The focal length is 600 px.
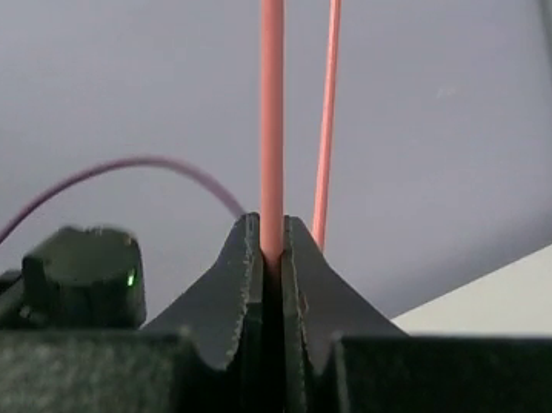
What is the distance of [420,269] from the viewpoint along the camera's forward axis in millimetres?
931

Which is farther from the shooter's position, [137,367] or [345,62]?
[345,62]

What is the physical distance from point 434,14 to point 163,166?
16.48 inches

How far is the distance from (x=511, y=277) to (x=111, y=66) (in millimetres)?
628

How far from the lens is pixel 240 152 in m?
0.799

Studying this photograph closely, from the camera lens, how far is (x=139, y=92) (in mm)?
742

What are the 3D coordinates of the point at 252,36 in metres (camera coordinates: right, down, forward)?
(-0.029, -0.217, 0.751)

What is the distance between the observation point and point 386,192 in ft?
2.868

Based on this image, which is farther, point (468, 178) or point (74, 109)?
point (468, 178)

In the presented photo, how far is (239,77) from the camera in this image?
765mm

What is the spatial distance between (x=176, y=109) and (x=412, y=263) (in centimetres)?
42.7

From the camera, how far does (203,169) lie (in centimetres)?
79.5

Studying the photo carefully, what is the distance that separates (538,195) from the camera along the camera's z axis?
939mm

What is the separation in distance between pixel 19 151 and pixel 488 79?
2.106ft

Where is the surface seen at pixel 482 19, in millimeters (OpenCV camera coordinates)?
(288, -262, 818)

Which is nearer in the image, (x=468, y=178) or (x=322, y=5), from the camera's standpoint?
(x=322, y=5)

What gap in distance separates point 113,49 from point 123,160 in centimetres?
14.0

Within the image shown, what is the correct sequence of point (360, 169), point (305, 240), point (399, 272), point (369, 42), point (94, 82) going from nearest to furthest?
point (305, 240) → point (94, 82) → point (369, 42) → point (360, 169) → point (399, 272)

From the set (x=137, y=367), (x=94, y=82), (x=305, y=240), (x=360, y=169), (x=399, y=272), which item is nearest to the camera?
(x=137, y=367)

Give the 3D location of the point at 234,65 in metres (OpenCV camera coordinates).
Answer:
(-0.053, -0.181, 0.758)

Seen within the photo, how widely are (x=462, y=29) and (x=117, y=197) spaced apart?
520mm

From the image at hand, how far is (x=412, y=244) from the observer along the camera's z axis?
2.996 ft

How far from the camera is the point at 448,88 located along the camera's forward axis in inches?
33.13
